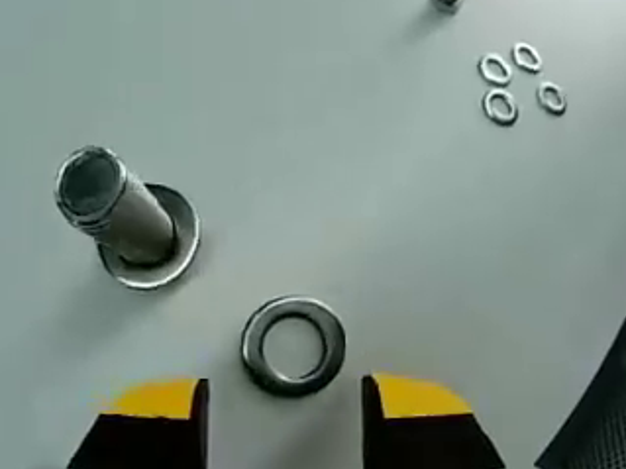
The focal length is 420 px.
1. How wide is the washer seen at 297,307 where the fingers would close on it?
around 3.6 cm
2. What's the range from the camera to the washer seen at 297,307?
around 14.4 cm
